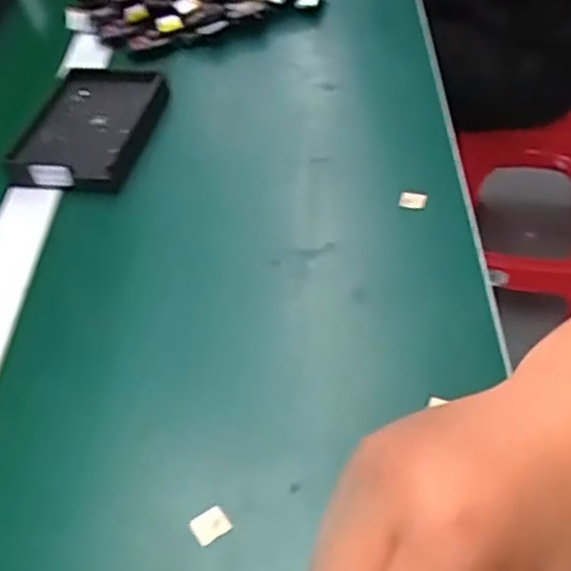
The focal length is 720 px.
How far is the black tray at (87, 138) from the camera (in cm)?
56.9
